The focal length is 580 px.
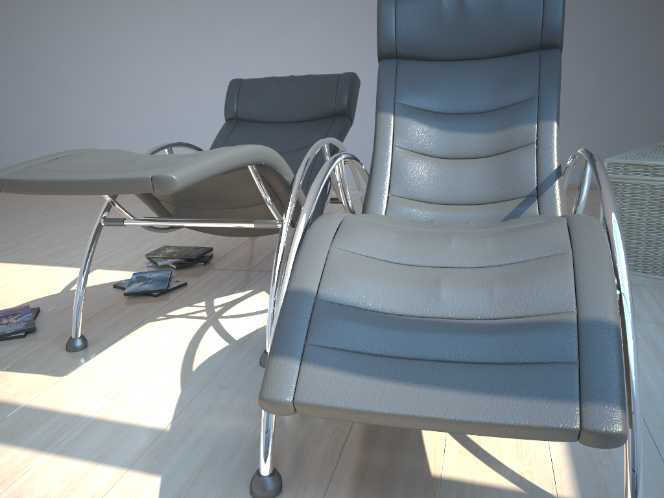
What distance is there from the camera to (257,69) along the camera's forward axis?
4.98 m

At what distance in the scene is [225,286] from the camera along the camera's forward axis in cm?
270

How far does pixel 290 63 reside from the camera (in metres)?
4.90

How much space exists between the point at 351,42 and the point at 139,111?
2104 millimetres

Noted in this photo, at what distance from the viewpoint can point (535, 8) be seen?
2.20 meters

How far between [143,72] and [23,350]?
3.76m

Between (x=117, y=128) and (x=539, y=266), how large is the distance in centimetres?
508

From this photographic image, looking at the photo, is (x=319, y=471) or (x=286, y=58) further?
(x=286, y=58)

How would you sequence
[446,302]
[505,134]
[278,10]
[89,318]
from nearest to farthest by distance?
[446,302]
[505,134]
[89,318]
[278,10]

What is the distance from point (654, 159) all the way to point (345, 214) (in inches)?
66.4

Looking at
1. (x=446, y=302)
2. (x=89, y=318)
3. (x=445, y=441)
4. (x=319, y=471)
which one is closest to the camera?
(x=446, y=302)

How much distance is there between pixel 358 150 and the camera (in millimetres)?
4957

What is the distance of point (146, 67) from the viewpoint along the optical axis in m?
5.24

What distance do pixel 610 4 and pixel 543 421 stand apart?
4.21 m

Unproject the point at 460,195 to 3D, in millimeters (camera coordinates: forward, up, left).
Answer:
(2091, 195, -468)

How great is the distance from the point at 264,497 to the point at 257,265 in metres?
1.81

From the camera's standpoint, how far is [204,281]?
2793 mm

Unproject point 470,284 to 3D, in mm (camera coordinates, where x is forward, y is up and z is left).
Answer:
(1222, -75, -294)

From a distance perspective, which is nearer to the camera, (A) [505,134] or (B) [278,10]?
(A) [505,134]

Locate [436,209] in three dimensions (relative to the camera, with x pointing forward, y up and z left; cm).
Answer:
(208, 14, -38)

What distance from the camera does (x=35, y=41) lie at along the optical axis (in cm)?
545

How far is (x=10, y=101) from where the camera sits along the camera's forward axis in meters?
5.70

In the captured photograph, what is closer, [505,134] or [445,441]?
[445,441]
